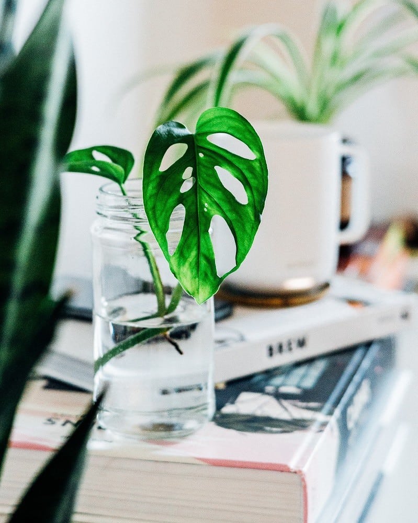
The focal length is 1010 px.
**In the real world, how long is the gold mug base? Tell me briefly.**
around 70 millimeters

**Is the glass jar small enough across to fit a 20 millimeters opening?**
No

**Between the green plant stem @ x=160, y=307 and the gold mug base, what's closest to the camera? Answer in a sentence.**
The green plant stem is in front.

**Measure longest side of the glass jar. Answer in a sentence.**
I'd put the glass jar at 124 millimeters.

